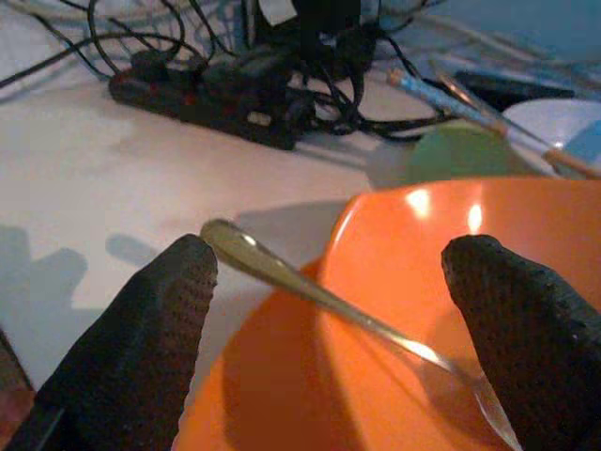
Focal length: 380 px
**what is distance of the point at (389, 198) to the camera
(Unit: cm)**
17.9 centimeters

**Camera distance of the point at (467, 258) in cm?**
9.3 centimeters

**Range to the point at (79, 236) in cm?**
26.7 centimeters

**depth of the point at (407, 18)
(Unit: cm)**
49.7 centimeters

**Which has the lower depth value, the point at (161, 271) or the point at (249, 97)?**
the point at (161, 271)

